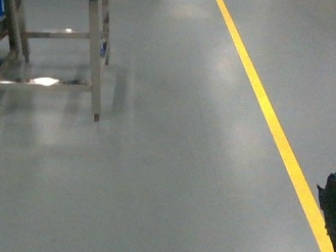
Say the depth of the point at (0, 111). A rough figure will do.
around 185 cm

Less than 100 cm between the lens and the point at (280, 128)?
no

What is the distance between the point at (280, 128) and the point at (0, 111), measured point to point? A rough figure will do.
around 128 cm

